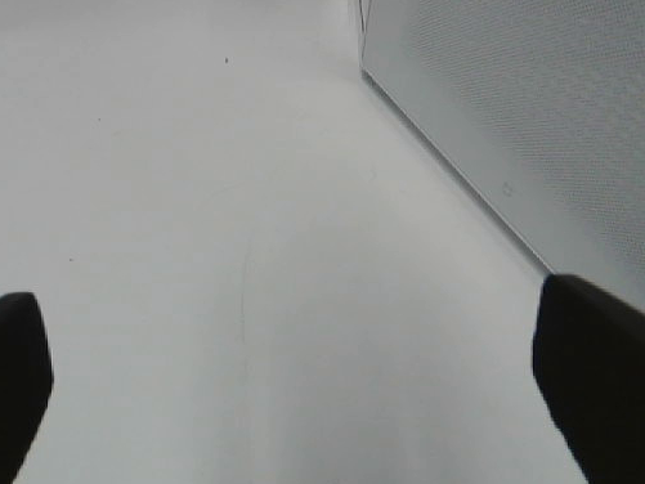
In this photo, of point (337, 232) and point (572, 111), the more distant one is point (337, 232).
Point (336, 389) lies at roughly 38.0 cm from the camera.
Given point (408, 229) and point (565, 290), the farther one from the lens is point (408, 229).
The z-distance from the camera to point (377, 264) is 43.4 cm.
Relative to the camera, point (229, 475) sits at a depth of 34.9 cm.
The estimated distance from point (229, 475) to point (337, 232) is 17.6 cm.
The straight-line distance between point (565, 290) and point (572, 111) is 26.7 cm.
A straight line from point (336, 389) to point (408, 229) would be 13.0 cm long.
